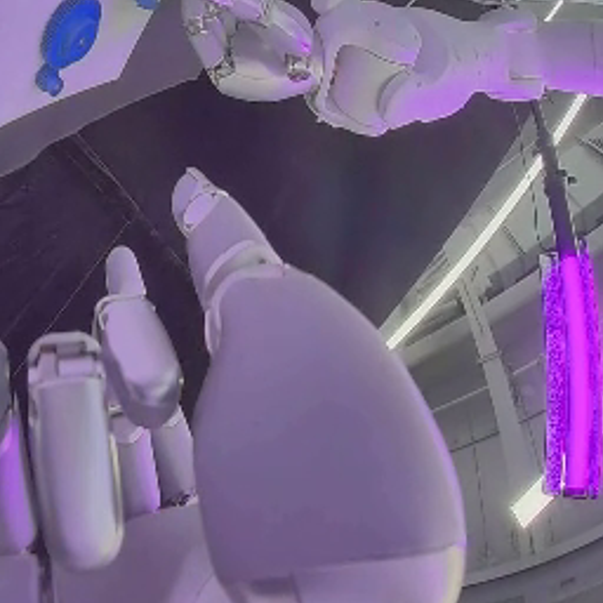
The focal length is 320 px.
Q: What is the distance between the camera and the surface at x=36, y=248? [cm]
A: approx. 58.5 centimetres
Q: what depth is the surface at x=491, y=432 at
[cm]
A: approx. 250.0 centimetres
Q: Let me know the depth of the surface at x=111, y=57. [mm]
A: approx. 290 millimetres
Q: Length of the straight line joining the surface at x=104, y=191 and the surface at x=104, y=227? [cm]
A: approx. 8.8 centimetres
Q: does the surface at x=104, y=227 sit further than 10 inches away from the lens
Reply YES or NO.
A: YES
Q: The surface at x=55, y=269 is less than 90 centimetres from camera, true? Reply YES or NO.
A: YES
